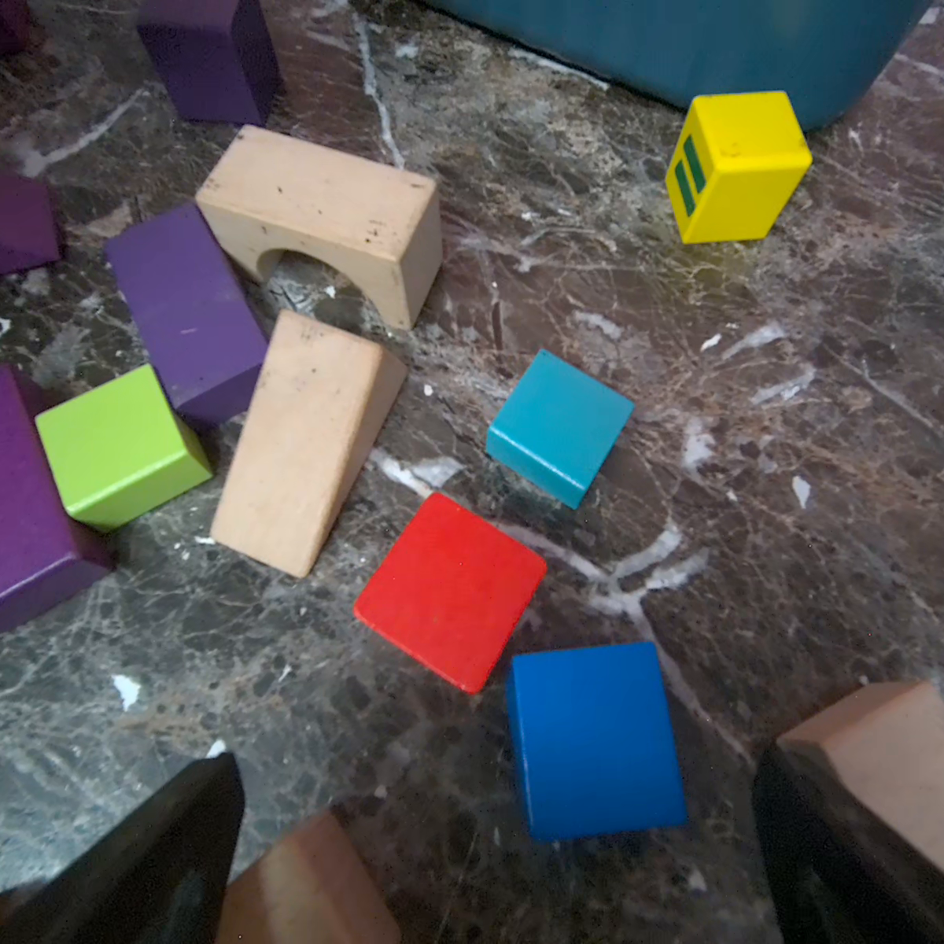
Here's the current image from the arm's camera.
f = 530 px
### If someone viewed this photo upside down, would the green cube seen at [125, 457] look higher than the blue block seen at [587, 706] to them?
no

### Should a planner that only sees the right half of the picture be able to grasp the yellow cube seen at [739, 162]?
yes

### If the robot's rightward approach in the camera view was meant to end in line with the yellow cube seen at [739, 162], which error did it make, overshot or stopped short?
stopped short

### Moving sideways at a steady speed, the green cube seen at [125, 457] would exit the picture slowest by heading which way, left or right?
right

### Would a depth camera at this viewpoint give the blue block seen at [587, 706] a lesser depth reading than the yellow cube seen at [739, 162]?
yes

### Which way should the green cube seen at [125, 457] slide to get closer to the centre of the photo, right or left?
right

